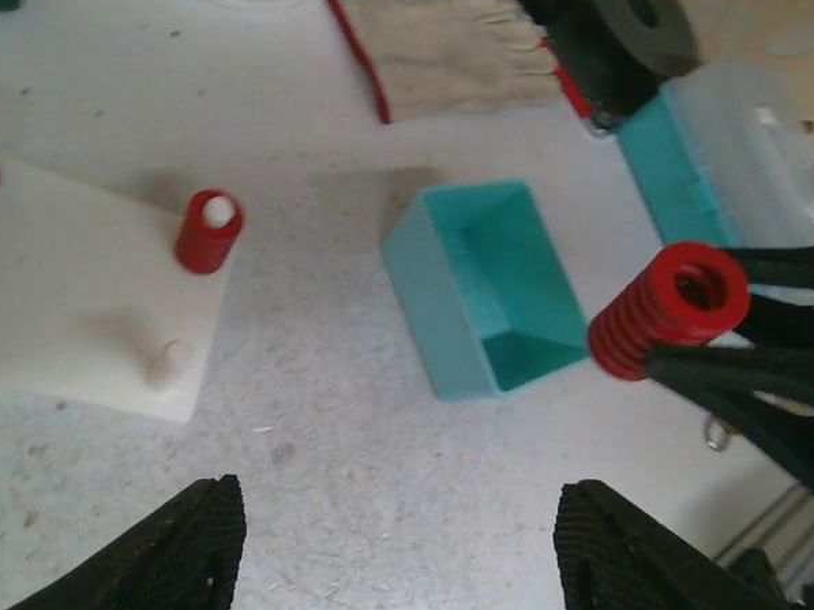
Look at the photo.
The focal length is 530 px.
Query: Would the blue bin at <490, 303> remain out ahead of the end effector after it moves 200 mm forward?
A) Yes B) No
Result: A) Yes
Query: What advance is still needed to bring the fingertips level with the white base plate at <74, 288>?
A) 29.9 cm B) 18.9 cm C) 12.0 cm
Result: B) 18.9 cm
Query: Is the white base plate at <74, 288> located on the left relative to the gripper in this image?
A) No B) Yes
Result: B) Yes
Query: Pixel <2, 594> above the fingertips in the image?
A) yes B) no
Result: B) no
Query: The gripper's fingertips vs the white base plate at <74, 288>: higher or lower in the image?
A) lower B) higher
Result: A) lower
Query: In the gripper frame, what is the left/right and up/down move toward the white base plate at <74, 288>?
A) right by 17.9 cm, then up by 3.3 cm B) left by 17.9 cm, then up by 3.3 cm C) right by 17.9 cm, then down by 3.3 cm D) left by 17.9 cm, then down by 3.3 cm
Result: D) left by 17.9 cm, then down by 3.3 cm
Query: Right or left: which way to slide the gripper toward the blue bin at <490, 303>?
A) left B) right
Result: B) right
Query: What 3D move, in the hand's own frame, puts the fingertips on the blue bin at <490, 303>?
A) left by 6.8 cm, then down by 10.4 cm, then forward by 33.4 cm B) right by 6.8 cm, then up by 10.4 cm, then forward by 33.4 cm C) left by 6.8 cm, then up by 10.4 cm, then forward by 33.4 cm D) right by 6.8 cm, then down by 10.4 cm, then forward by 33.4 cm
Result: D) right by 6.8 cm, then down by 10.4 cm, then forward by 33.4 cm
